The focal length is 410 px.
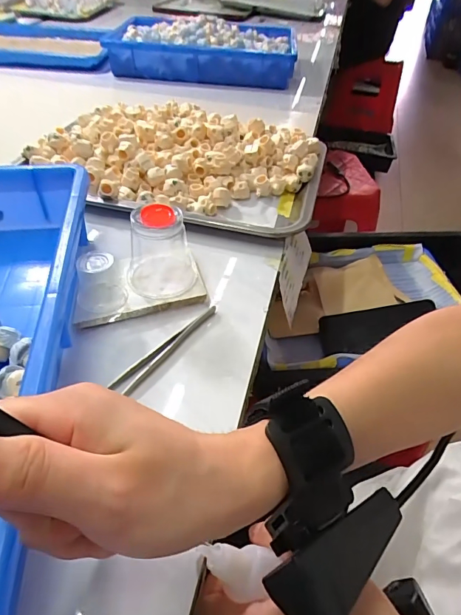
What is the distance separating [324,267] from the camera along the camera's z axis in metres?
0.717

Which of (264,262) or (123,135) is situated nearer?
(264,262)

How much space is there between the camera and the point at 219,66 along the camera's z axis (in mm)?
756

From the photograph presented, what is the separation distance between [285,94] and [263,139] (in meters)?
0.404

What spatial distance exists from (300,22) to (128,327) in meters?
1.301

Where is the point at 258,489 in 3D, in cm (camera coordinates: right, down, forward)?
(1.1, 7.2, 16.3)

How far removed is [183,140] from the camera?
49.6 cm

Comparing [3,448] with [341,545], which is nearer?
[3,448]

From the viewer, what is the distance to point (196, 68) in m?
0.767

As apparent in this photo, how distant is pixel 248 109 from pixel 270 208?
1.171 ft

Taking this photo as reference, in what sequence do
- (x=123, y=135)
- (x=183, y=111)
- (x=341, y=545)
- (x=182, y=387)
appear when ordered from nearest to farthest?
(x=341, y=545), (x=182, y=387), (x=123, y=135), (x=183, y=111)

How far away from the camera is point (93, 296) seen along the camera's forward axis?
33.0 centimetres

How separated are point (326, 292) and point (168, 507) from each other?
57.3 centimetres

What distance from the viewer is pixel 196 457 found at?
15.6cm

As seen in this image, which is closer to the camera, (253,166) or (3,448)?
(3,448)

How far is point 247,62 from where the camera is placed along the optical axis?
29.45 inches

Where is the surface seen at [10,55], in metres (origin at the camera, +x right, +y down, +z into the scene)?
(-0.414, -0.475, 0.776)

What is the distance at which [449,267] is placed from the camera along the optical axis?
2.551 ft

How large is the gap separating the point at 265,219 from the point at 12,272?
0.254m

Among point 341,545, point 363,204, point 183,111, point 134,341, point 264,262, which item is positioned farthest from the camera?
point 363,204

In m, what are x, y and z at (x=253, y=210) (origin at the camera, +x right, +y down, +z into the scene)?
(0.026, -0.108, 0.459)

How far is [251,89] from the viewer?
31.83 inches

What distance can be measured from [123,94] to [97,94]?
5.1 centimetres
